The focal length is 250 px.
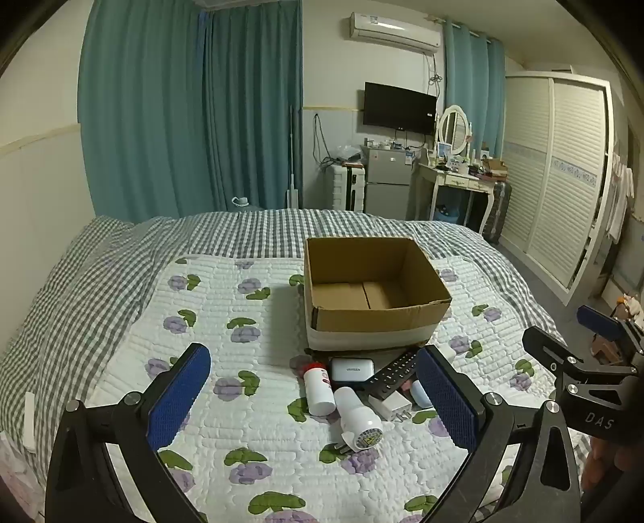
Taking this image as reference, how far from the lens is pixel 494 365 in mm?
323

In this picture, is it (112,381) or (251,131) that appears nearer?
(112,381)

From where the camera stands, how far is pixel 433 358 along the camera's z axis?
9.0cm

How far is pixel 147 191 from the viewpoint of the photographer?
1.176 m

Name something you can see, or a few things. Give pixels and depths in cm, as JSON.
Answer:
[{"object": "white cylindrical plug", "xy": [358, 416], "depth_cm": 23.9}, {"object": "grey checked bedspread", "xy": [100, 274], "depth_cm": 43.0}, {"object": "small white plug", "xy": [395, 404], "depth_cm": 27.8}, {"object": "black remote", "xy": [392, 371], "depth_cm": 33.0}, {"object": "red cap", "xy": [312, 366], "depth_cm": 33.9}, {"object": "dark charger brick", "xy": [352, 369], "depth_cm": 33.5}]

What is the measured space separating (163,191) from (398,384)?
64.79 inches

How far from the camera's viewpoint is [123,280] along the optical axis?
43.4 centimetres

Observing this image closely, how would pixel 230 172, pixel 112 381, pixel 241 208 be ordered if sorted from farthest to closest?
pixel 230 172 → pixel 241 208 → pixel 112 381

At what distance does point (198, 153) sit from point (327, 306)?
207.4cm

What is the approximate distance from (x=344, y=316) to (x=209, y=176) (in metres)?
2.338

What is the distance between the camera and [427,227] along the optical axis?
0.736 metres

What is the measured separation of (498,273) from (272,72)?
237.6 cm

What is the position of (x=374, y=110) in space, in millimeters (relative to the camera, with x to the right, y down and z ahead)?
(564, -1494, 1830)

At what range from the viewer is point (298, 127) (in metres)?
1.986

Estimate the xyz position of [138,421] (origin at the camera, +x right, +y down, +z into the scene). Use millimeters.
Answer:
(-52, 44, 51)

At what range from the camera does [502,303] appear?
41.5 centimetres

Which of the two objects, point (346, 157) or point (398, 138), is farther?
point (398, 138)

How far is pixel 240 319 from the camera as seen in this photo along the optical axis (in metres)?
0.427
